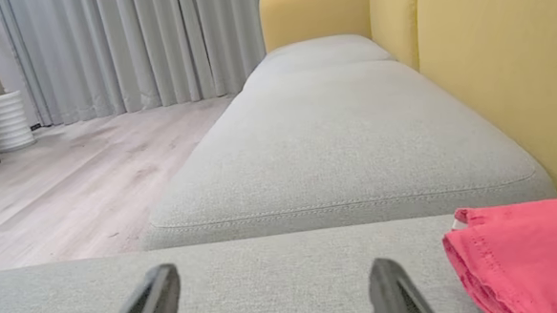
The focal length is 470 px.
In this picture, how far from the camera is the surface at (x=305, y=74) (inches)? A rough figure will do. Around 57 inches
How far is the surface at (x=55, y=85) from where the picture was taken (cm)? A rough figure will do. Around 388 centimeters
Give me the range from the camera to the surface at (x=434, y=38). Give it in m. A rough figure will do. Around 1.32 meters
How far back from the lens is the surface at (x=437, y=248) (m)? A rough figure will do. Around 0.35 meters
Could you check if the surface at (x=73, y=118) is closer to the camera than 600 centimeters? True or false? True
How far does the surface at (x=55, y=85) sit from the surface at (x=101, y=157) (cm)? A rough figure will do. Around 167 centimeters
